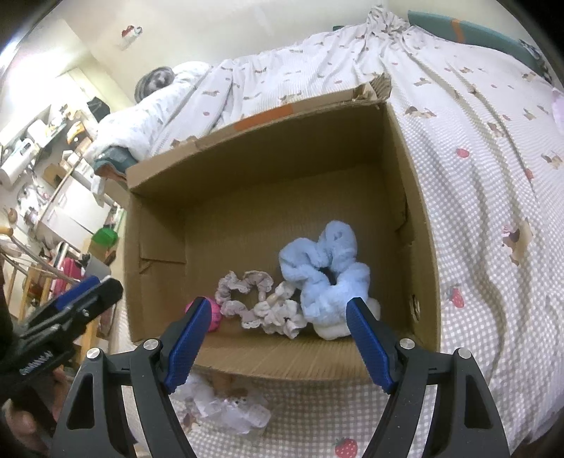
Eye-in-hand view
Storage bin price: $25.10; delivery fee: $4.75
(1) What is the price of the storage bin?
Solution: The storage bin costs $25.10.
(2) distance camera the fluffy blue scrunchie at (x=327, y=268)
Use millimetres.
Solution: 192 millimeters
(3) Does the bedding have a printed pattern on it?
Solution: Yes, it does.
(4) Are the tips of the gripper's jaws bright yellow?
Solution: No, they are blue.
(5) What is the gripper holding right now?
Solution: Nothing; its jaws are open and empty.
